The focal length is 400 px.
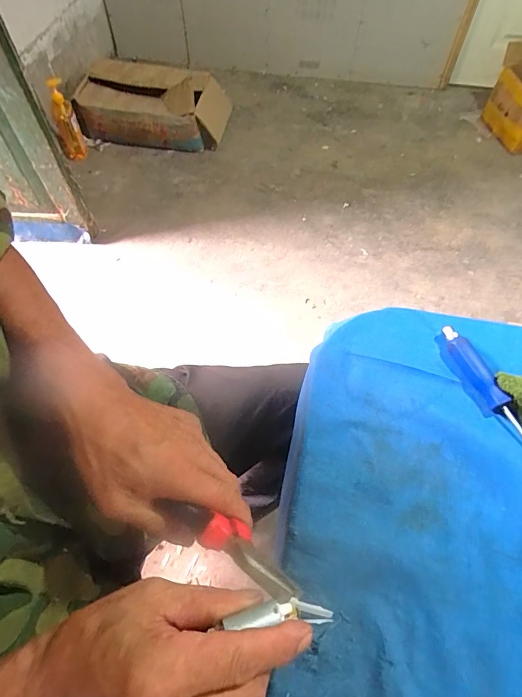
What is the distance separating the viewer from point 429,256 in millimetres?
1320

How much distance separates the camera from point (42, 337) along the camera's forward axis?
12.40 inches

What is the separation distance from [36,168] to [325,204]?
92.0cm

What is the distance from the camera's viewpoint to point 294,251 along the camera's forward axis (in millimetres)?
1354

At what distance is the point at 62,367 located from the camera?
30.5 centimetres

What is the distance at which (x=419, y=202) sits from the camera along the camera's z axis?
1.459 metres

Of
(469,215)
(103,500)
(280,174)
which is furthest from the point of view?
(280,174)

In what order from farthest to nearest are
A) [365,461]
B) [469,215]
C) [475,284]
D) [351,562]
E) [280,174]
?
[280,174], [469,215], [475,284], [365,461], [351,562]

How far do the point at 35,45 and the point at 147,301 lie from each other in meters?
1.040

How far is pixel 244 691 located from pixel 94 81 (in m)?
2.008

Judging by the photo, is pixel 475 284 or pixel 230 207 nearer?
pixel 475 284

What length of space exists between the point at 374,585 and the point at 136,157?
1.679 meters

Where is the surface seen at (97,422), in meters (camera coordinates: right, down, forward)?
(-0.117, 0.053, 0.287)

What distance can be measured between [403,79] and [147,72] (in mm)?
1205

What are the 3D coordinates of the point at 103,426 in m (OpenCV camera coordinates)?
(-0.112, 0.056, 0.286)

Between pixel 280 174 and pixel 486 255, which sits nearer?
pixel 486 255

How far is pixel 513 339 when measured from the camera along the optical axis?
417mm

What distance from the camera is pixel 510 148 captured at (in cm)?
162.6

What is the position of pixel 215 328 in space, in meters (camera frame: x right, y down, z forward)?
(-0.147, -0.064, 1.298)

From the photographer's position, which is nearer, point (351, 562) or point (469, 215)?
point (351, 562)

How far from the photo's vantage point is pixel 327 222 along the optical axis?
4.679 ft

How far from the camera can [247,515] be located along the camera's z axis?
12.13 inches

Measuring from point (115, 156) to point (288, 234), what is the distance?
78.4 centimetres
